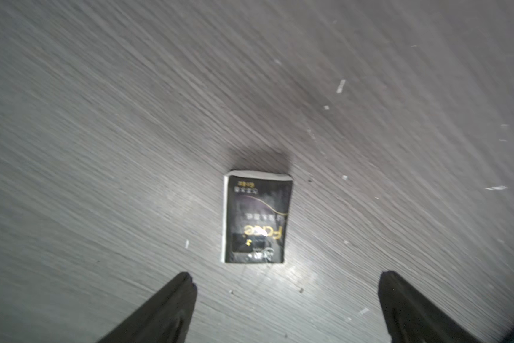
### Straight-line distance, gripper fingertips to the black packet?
5.0 cm.

